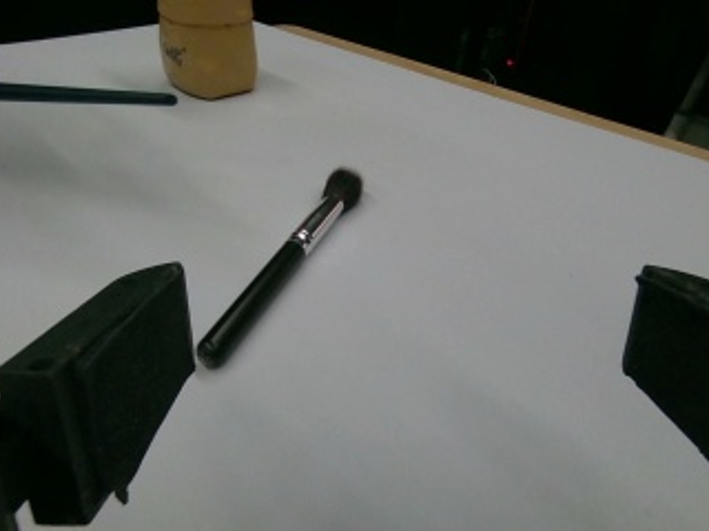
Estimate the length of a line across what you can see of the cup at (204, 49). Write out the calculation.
Actual span ~ 7.4 cm
Edges: (162, 49), (255, 49)
Apparent span = 255 - 162 = 93 px
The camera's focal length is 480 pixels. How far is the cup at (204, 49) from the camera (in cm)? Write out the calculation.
Depth = focal length * actual span / apparent span = 480 * 7.4 / 93 = 38.2 cm
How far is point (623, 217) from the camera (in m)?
0.29
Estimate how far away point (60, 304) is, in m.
0.20
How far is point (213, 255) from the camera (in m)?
0.23
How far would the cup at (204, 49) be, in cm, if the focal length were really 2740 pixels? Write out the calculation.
Depth = focal length * actual span / apparent span = 2740 * 7.4 / 93 = 218.0 cm
